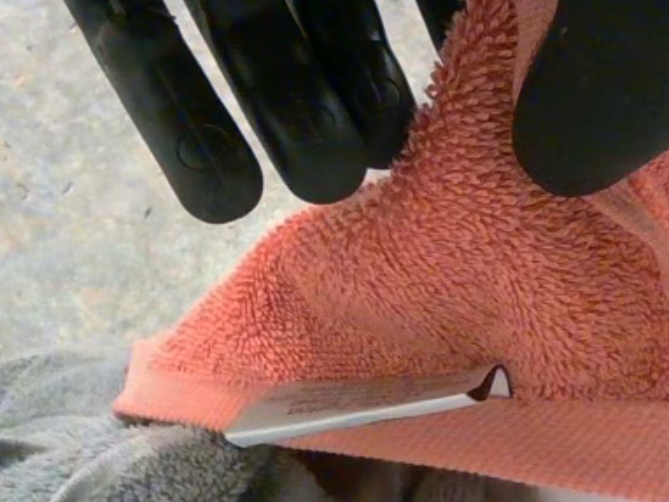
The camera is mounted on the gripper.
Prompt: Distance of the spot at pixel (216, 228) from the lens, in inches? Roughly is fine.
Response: 25 in

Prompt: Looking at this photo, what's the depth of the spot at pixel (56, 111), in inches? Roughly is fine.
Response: 23 in

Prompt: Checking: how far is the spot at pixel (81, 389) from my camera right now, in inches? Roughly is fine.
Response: 12 in

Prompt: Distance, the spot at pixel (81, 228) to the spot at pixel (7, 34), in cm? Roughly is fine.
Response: 16 cm

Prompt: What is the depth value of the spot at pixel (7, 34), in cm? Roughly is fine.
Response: 56 cm

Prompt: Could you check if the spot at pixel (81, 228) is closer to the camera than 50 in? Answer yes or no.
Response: Yes

